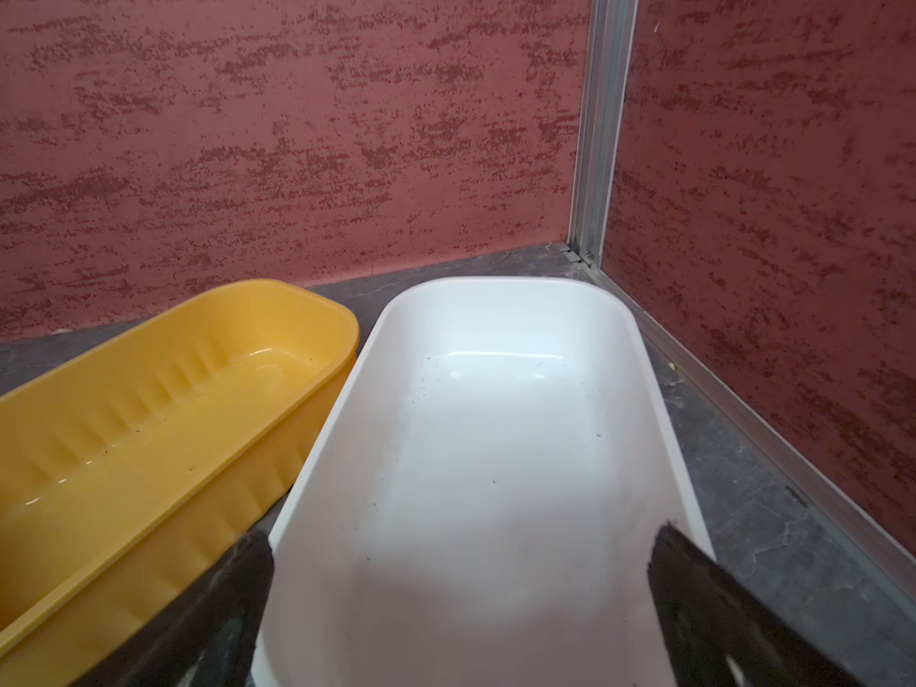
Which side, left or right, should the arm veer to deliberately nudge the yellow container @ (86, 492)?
Left
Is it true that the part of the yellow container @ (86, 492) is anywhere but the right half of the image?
Yes
